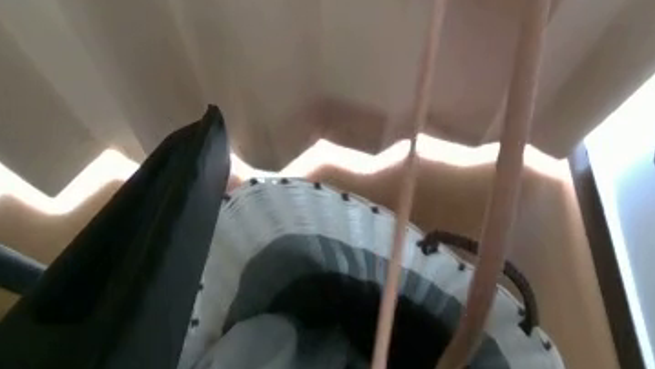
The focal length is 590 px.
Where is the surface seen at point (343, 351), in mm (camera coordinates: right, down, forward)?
(27, 259, 933)

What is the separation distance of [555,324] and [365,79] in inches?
21.35

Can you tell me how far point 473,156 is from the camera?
1.141m

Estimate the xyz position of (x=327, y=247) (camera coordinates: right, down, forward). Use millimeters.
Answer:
(1, 81, 773)

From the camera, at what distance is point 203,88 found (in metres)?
0.864

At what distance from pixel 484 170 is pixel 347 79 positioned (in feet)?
1.209

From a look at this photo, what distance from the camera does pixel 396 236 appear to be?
64.2 centimetres

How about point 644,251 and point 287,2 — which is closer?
point 287,2

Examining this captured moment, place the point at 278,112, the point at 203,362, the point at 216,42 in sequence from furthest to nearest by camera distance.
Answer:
the point at 278,112 → the point at 216,42 → the point at 203,362

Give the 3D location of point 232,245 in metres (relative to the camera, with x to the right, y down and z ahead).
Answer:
(-0.106, 0.069, 0.696)

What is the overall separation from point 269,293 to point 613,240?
0.603 m

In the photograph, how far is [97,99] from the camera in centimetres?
86.1

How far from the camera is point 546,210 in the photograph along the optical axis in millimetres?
1083

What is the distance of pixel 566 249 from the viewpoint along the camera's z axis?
1.061 meters

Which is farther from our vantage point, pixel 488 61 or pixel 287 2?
pixel 488 61

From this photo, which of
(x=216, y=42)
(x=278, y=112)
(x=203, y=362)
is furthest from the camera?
(x=278, y=112)

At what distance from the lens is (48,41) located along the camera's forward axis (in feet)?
2.308

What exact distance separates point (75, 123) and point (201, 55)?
0.239m

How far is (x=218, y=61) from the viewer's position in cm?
81.1

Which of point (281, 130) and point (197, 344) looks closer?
point (197, 344)

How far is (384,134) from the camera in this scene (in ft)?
3.606

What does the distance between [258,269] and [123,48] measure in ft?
1.034

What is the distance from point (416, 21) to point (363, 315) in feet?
1.456
